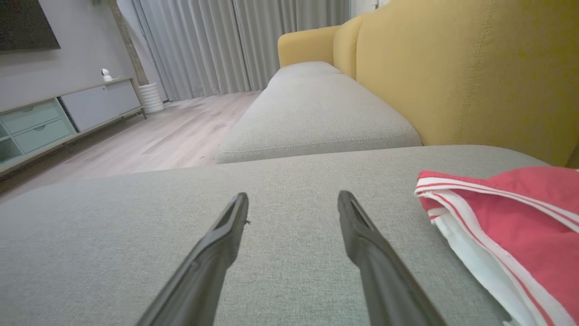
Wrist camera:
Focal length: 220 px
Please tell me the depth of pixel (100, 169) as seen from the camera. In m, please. Roughly 1.504 meters.
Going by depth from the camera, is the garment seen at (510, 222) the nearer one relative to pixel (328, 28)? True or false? true
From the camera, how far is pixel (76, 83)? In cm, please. Roughly 211.1 centimeters.
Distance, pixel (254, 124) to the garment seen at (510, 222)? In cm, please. The distance is about 61.3 centimeters.
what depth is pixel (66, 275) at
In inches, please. Roughly 8.6 inches.
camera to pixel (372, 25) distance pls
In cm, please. 101.1 centimeters from the camera.
